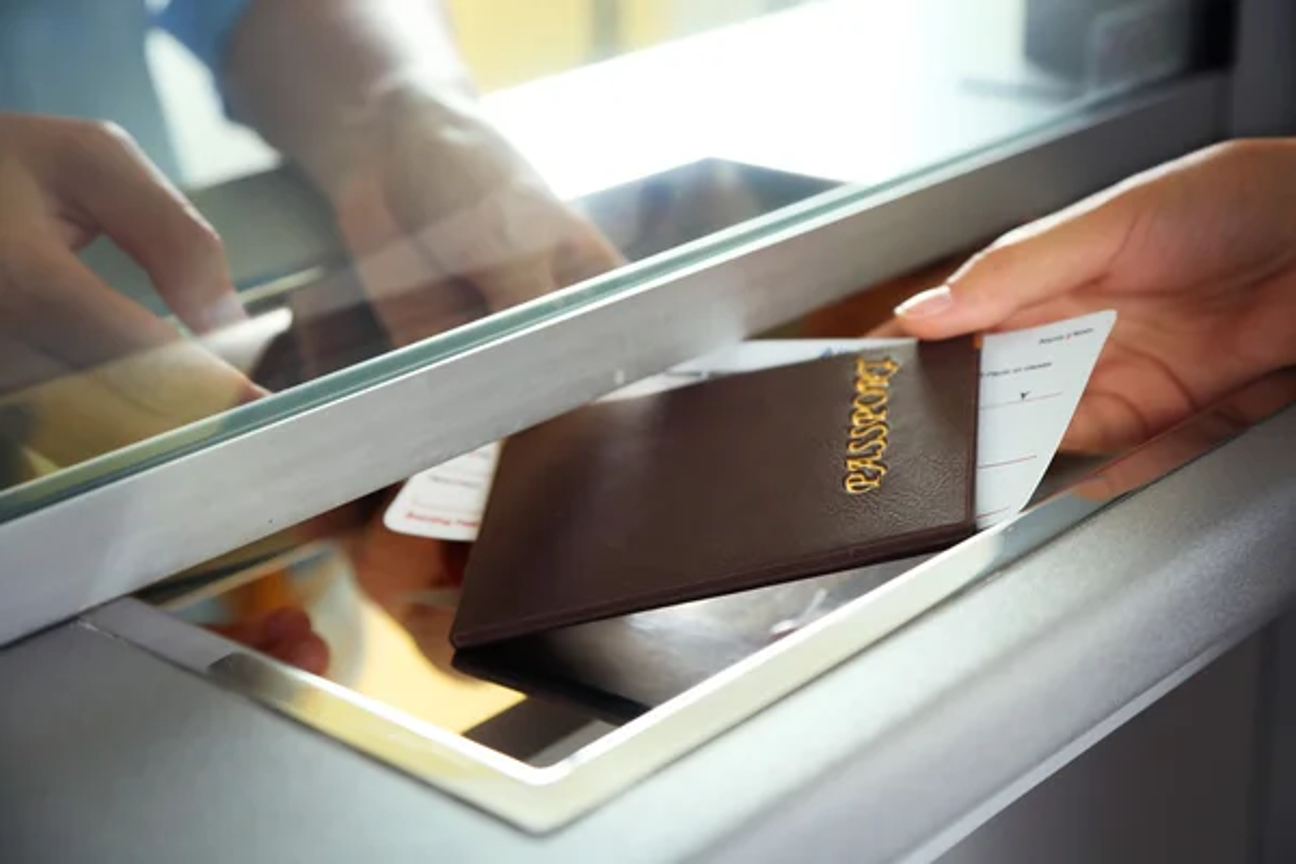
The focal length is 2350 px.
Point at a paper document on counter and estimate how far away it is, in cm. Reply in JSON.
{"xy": [1007, 422], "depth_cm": 59.4}
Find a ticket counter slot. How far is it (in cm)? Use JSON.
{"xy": [659, 703], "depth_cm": 54.6}
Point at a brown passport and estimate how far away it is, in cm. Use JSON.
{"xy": [724, 487], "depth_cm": 59.3}
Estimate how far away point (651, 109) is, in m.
0.656
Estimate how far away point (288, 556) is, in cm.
60.2
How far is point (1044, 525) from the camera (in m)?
0.559
